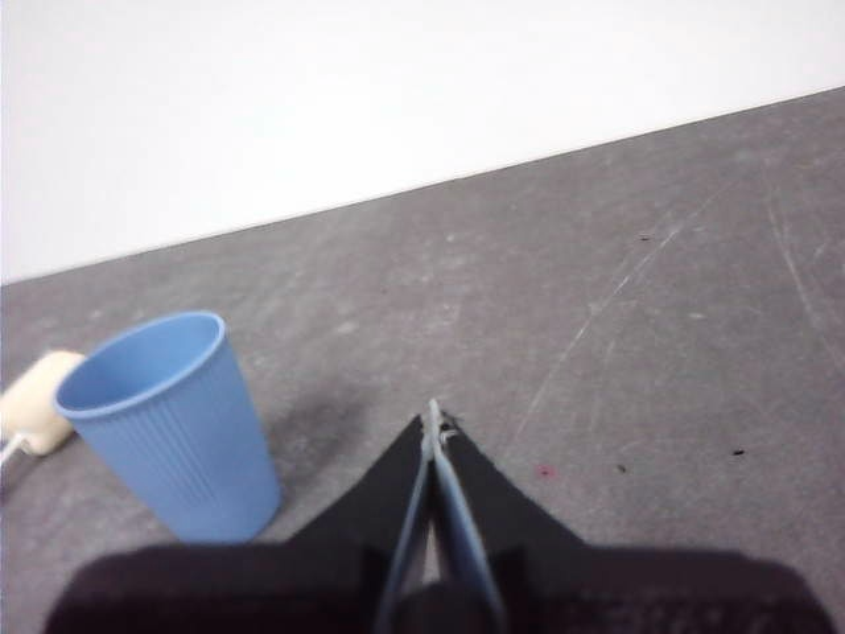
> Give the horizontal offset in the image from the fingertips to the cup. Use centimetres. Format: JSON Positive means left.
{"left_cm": 11.7}
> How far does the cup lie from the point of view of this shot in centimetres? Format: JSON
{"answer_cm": 25.5}
